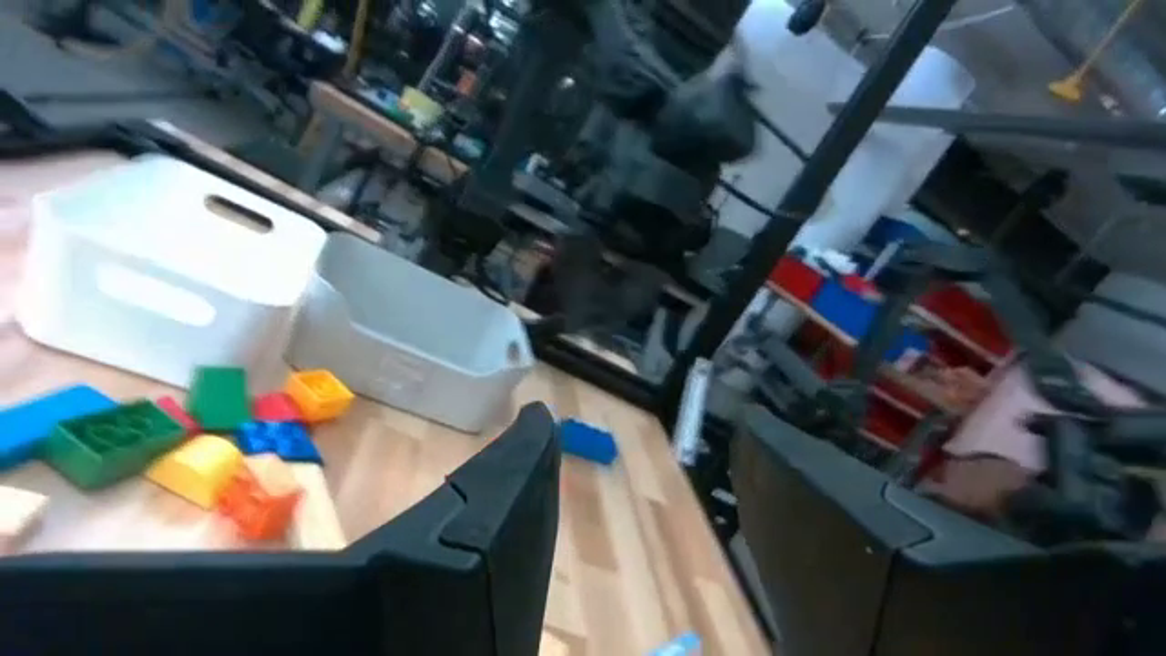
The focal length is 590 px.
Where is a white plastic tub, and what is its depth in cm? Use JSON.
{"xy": [434, 372], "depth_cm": 49.3}
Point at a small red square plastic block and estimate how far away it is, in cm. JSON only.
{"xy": [274, 409], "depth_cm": 38.9}
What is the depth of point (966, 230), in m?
4.034
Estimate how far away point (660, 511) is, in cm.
59.5
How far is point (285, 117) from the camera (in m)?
4.035
